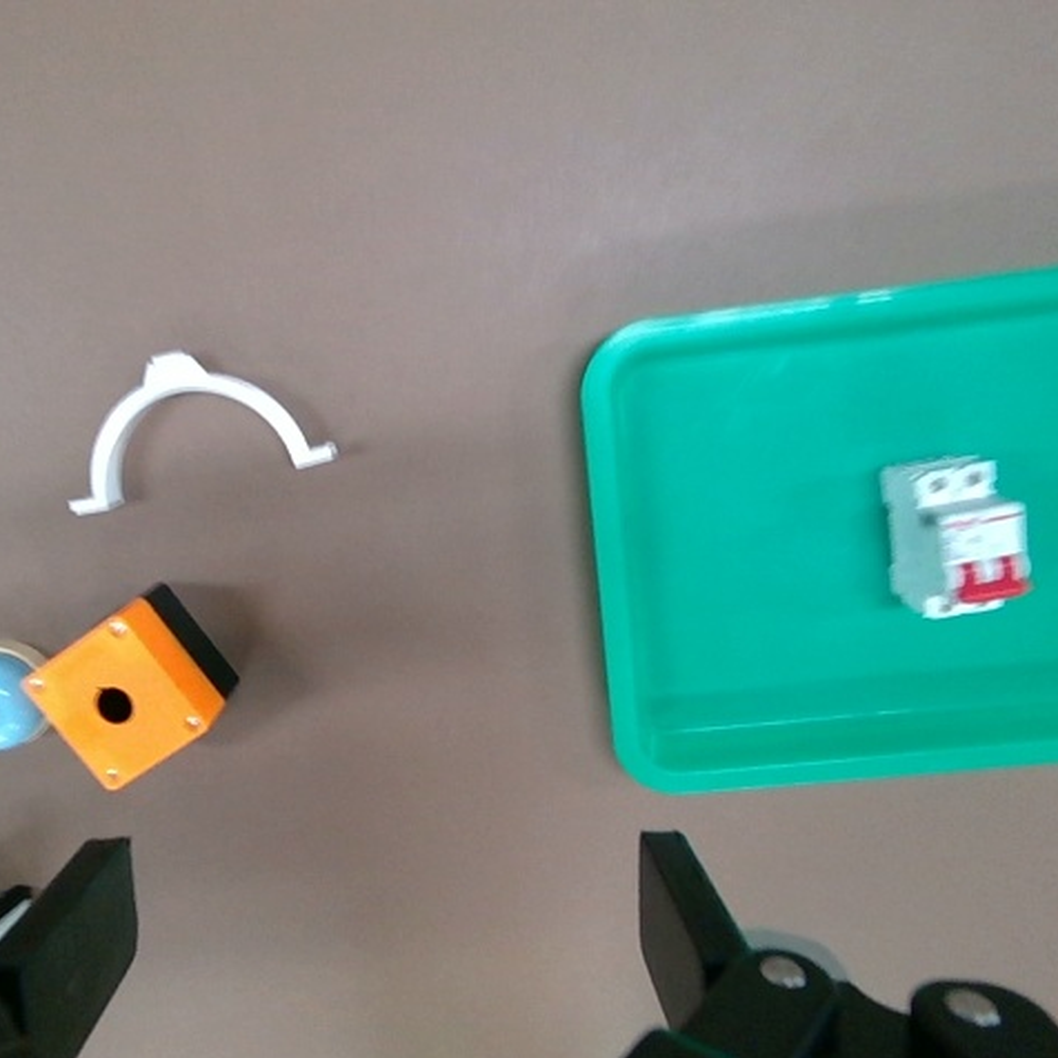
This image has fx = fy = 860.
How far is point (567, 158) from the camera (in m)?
0.433
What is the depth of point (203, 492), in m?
0.489
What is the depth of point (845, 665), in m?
0.489
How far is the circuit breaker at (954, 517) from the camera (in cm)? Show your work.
True size ≈ 7.7 cm
Opposite edges: (948, 458), (965, 613)
Size in the image = sqrt((965 - 948)^2 + (613 - 458)^2) = 156 px
Depth = focal length * true size / size in the image = 860 * 7.7 / 156 = 42.4 cm
